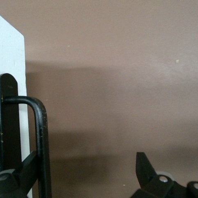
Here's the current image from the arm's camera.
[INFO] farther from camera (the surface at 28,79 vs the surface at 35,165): the surface at 28,79
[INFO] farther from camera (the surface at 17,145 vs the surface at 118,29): the surface at 118,29
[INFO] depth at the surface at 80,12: 0.305m
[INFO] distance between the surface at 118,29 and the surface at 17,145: 0.254m
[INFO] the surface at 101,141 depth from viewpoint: 0.289m
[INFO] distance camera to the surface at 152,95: 0.288m
